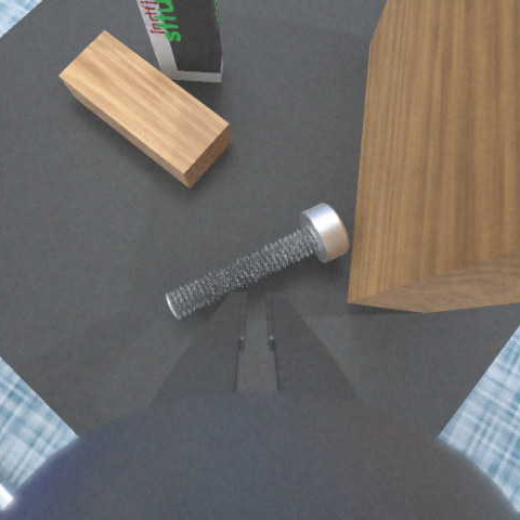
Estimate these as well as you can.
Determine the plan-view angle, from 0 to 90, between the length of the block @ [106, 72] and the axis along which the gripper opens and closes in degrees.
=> 40°
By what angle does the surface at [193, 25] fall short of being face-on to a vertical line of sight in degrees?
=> 90°
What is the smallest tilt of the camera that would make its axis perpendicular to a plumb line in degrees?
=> 79°
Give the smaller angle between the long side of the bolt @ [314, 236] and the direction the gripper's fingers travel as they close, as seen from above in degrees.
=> 26°
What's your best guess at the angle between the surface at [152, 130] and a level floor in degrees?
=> 0°
